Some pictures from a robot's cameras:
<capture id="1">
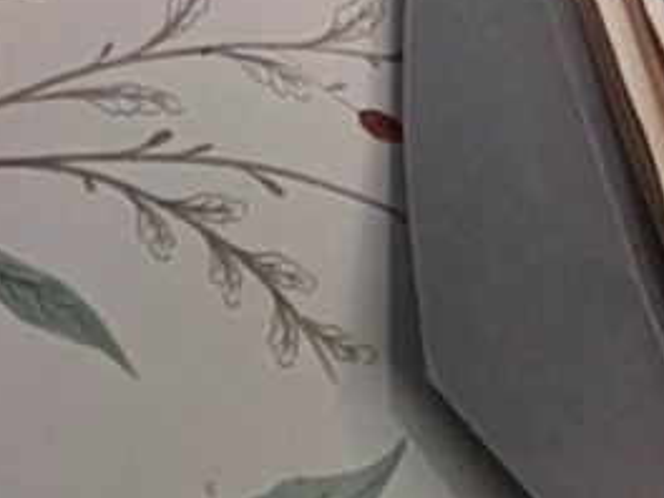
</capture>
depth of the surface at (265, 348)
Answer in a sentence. The z-distance from the camera to the surface at (265, 348) is 4.6 in.
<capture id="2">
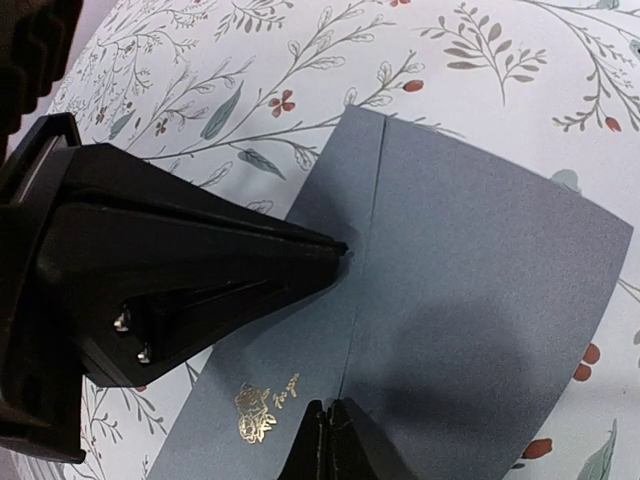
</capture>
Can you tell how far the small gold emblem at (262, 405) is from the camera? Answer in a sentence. Measured from the camera, the small gold emblem at (262, 405) is 4.4 in away.
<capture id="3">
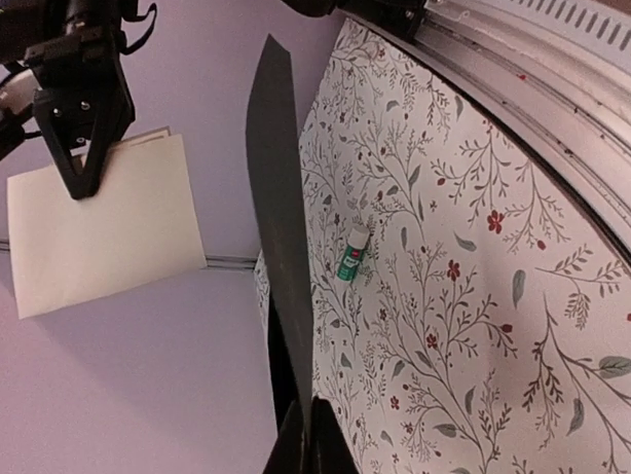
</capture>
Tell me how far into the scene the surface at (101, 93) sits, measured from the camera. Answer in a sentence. The estimated depth of the surface at (101, 93) from the camera is 7.4 in.
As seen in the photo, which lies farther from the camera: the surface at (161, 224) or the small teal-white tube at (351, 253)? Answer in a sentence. As for the surface at (161, 224) and the small teal-white tube at (351, 253), the farther away is the small teal-white tube at (351, 253).
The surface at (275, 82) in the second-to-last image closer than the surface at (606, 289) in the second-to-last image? no
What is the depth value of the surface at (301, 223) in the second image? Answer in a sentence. The camera's distance to the surface at (301, 223) in the second image comes out to 4.8 in.
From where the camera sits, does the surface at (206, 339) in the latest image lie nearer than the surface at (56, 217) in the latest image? no
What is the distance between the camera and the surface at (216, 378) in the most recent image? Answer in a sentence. The estimated depth of the surface at (216, 378) in the most recent image from the camera is 29.7 in.
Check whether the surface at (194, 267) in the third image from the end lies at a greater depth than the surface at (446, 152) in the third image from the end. no
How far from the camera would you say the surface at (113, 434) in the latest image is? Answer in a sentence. From where the picture was taken, the surface at (113, 434) in the latest image is about 22.5 in away.
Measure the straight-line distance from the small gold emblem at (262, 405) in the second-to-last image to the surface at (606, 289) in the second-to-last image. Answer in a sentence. The real-world distance between the small gold emblem at (262, 405) in the second-to-last image and the surface at (606, 289) in the second-to-last image is approximately 4.7 in.
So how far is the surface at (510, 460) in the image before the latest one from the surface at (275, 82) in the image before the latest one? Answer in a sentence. The estimated distance from the surface at (275, 82) in the image before the latest one to the surface at (510, 460) in the image before the latest one is 6.8 in.
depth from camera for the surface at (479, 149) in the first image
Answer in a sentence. Relative to the camera, the surface at (479, 149) in the first image sits at a depth of 5.6 in.
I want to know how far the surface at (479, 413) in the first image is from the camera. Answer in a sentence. The surface at (479, 413) in the first image is at a depth of 4.8 in.
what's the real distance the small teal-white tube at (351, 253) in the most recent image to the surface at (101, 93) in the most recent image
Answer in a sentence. The segment joining the small teal-white tube at (351, 253) in the most recent image and the surface at (101, 93) in the most recent image has a length of 13.2 in.
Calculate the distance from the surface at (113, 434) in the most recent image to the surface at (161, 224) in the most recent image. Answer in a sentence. The surface at (113, 434) in the most recent image and the surface at (161, 224) in the most recent image sit about 25.9 in from each other.
